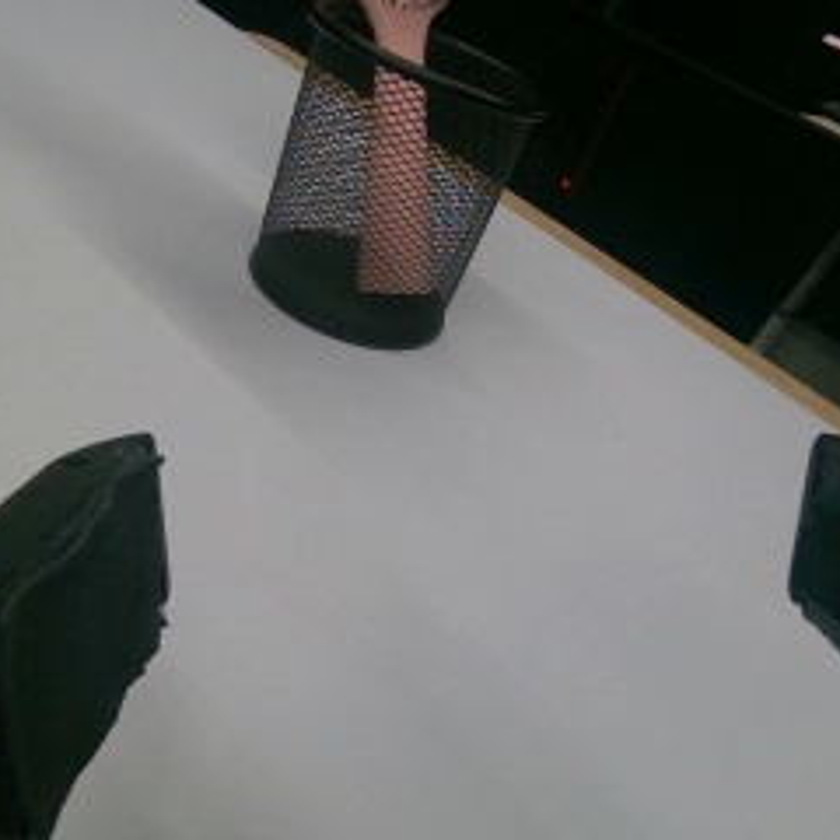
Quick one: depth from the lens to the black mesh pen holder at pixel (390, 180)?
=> In this image, the depth of the black mesh pen holder at pixel (390, 180) is roughly 25.1 centimetres.
